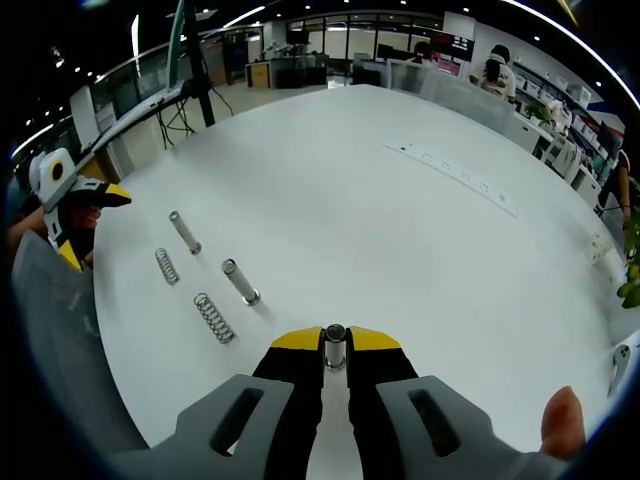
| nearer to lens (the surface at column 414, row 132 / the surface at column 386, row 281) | surface at column 386, row 281 |
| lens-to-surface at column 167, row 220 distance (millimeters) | 248 |
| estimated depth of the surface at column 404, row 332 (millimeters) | 162 |
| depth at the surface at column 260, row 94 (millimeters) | 3564 |
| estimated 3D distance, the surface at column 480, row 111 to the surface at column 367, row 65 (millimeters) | 3965 |
